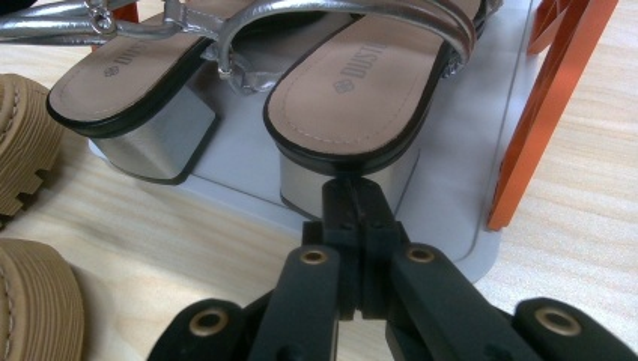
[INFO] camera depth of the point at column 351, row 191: 9.1cm
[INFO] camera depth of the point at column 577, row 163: 15.8cm
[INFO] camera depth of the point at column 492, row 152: 15.4cm
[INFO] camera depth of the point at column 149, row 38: 13.2cm
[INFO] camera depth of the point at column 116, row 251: 17.6cm
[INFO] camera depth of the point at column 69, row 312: 14.2cm
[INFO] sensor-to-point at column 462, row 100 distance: 17.0cm
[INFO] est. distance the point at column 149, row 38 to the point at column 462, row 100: 14.9cm
